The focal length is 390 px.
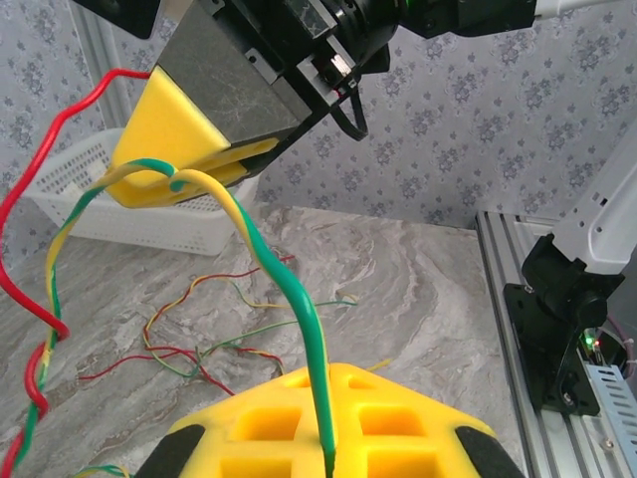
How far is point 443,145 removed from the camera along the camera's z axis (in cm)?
70.1

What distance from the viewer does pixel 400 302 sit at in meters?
0.556

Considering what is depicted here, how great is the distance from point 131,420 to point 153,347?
9.4 cm

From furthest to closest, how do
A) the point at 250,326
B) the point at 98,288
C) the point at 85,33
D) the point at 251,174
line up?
the point at 85,33 > the point at 98,288 > the point at 250,326 > the point at 251,174

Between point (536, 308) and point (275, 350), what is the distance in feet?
1.075

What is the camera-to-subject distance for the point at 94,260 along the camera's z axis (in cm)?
60.7

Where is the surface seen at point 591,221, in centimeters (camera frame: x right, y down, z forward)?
(26.5, -1.8, 38.2)

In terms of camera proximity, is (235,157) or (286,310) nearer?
(235,157)

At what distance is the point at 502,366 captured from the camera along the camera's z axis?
1.553 feet

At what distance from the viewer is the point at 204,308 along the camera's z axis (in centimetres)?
53.5

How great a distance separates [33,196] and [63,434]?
344 mm

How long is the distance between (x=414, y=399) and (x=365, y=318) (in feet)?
1.527

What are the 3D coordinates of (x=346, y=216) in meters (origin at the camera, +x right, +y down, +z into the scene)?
(0.044, -0.043, 0.729)

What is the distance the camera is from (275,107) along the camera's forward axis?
0.151 meters

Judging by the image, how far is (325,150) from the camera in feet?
2.468

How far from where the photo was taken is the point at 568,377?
1.439ft
